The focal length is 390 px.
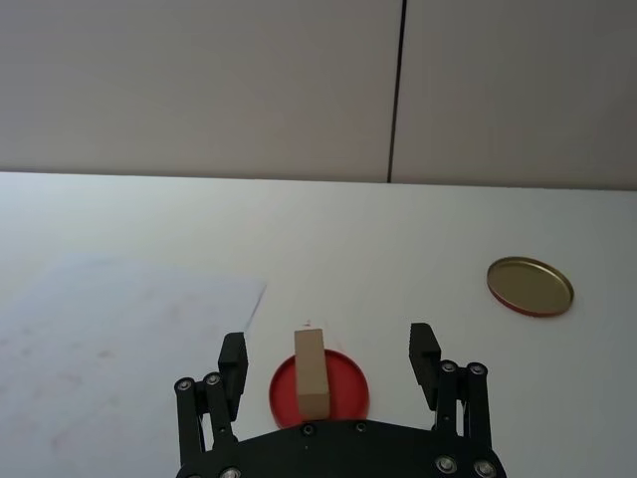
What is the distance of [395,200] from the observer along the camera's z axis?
1.413 feet

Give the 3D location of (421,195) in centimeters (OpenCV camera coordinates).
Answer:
(11.7, -4.9, 43.5)

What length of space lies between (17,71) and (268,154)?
289 millimetres

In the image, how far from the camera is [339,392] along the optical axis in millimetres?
251

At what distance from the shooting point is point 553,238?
1.233 feet

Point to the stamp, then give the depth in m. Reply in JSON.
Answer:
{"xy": [311, 373], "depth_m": 0.229}

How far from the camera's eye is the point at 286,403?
249mm

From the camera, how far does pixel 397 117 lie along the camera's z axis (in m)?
0.41

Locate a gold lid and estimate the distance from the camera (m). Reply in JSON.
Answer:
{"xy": [530, 285], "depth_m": 0.326}

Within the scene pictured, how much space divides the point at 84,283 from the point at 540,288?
1.297 ft

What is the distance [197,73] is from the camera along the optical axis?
16.11 inches

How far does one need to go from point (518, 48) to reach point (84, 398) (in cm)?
45.6

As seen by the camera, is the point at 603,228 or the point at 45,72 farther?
the point at 45,72

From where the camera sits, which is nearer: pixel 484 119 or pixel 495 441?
pixel 495 441

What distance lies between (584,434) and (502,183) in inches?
11.30

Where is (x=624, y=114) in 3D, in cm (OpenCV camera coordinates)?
(30.5, -12.4, 38.5)

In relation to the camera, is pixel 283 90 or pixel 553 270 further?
pixel 283 90

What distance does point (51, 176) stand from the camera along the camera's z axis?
1.616 ft

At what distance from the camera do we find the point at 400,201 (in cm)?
42.9
